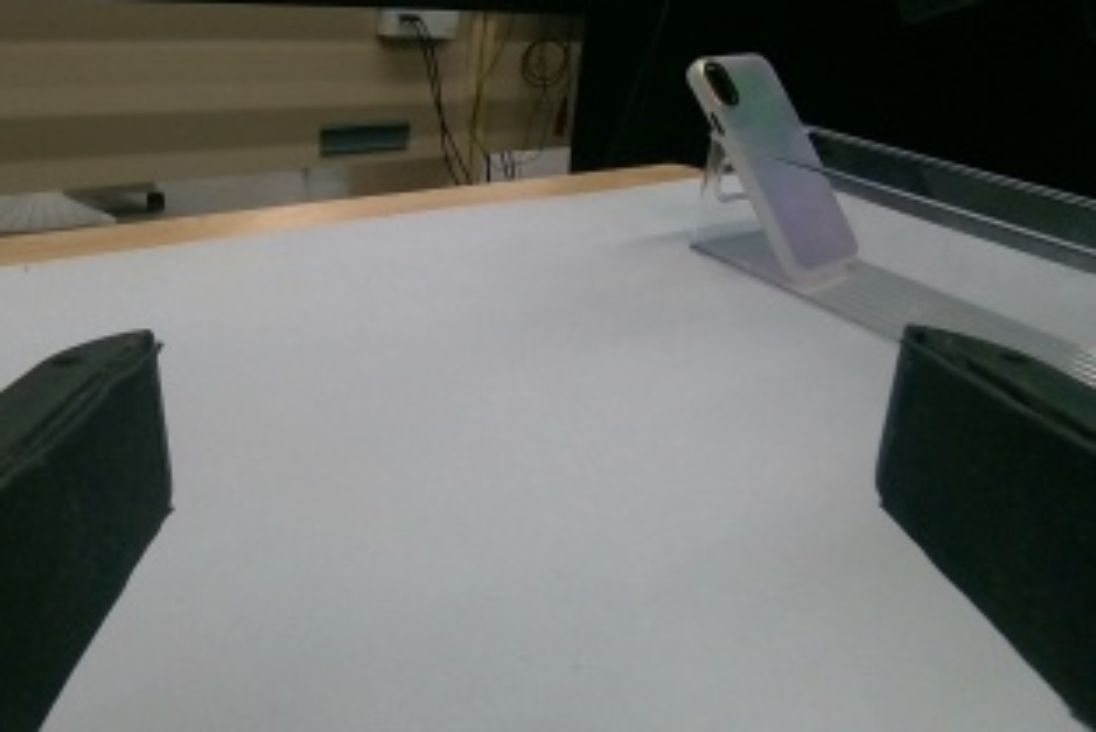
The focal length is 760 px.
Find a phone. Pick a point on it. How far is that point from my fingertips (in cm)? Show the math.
Where the fingertips would meet: at (506, 361), depth ≈ 11.4 cm
Phone: at (737, 89), depth ≈ 46.2 cm
Forward = object depth - fingertip depth = 46.2 - 11.4 = 34.8 cm
Right of the fingertips ≈ 17.0 cm
Down from the fingertips ≈ -14.3 cm
Total distance = √(forward² + right² + down²) = √(34.8² + 17.0² + (-14.3)²) = 41.3 cm
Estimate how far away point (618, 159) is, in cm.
150.7
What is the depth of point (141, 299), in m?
0.357
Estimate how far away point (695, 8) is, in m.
1.290
